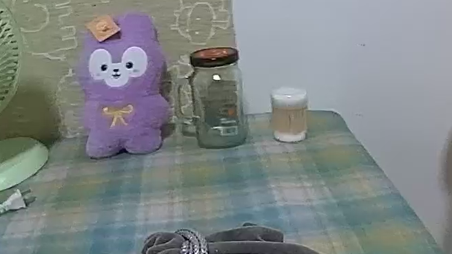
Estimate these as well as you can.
After a horizontal flip of this frame, like a selfie preview, where would the purple plush toy appear: right or left? right
If the left and right halves of the photo were swapped, would the purple plush toy end up in the left half? no
